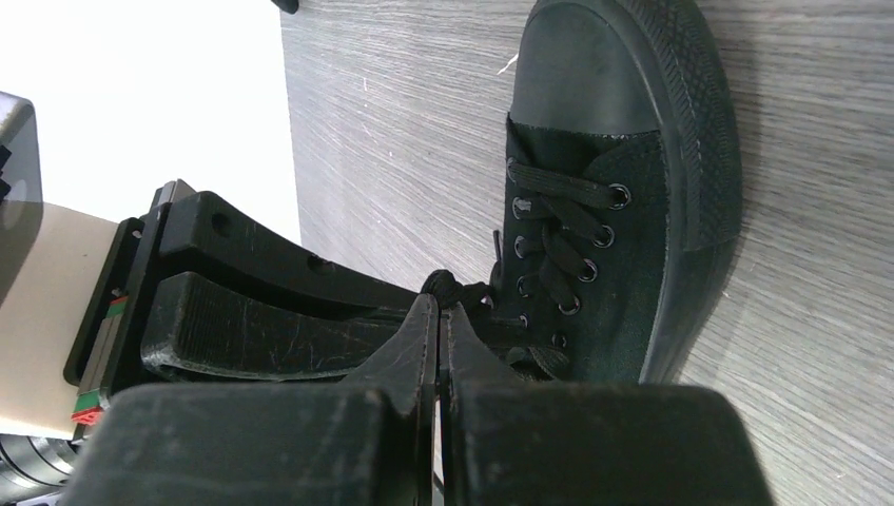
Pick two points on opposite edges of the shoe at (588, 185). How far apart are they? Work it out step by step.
Real size ≈ 8.2 cm
Opposite edges: (506, 177), (741, 201)
Apparent size = √((741 - 506)² + (201 - 177)²) = 236 px
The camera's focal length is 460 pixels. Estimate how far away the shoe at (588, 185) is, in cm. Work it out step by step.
Depth = focal length × real size / apparent size = 460 × 8.2 / 236 = 16.0 cm
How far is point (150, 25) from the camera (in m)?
0.533
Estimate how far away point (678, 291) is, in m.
0.154
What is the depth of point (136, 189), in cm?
60.1
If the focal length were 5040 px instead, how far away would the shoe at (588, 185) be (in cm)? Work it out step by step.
Depth = focal length × real size / apparent size = 5040 × 8.2 / 236 = 175.1 cm
